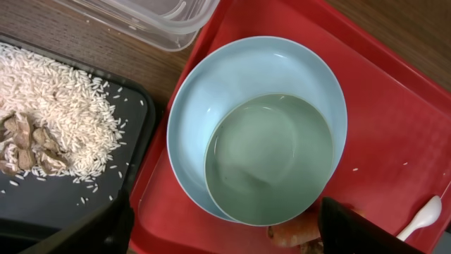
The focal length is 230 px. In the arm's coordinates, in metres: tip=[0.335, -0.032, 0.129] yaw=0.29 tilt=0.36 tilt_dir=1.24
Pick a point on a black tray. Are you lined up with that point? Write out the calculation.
Black tray: pixel (39, 209)
Spot straight below the gripper: (195, 139)
Error right in the image ≈ -0.144 m
Error up in the image ≈ -0.062 m
Image right, in the arm's axes = (cos(yaw), sin(yaw)) = (cos(0.29), sin(0.29)) = (0.958, 0.286)
Image up, in the arm's axes = (-sin(yaw), cos(yaw)) = (-0.286, 0.958)
Move = error right · image right + error up · image up = -0.144 · (0.958, 0.286) + (-0.062) · (-0.286, 0.958) = (-0.120, -0.101) m
New position = tip + move = (0.335, -0.032) + (-0.120, -0.101) = (0.215, -0.133) m
Length of the move = √((-0.120)² + (-0.101)²) = 0.157 m
Lined up (within 0.02 m)? 0.157 ≥ 0.02, so no
